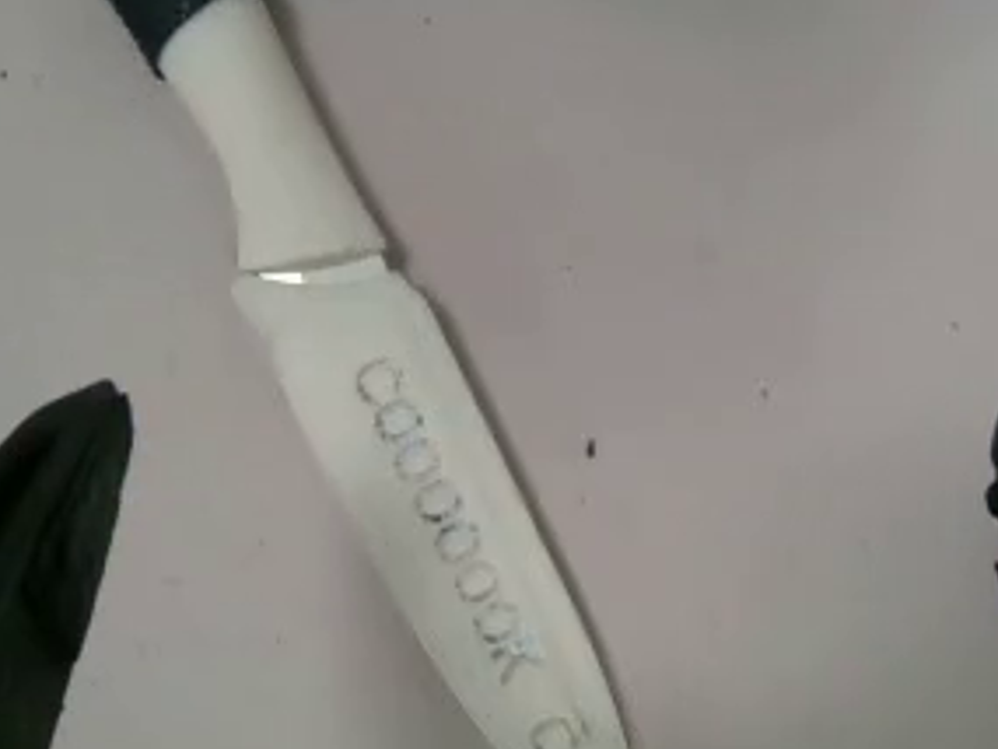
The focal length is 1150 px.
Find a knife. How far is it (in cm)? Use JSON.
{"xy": [376, 390], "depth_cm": 17.8}
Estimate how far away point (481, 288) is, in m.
0.177
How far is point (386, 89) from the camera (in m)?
0.176
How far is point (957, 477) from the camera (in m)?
0.171
